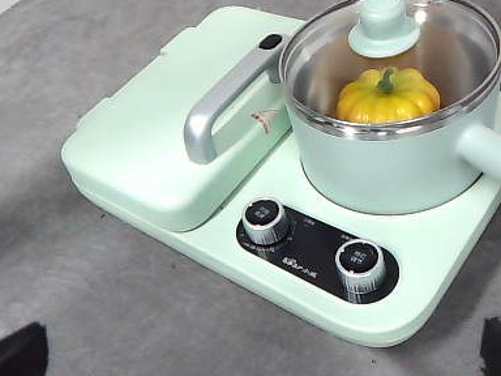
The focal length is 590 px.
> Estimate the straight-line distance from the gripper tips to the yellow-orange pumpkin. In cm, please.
35.9 cm
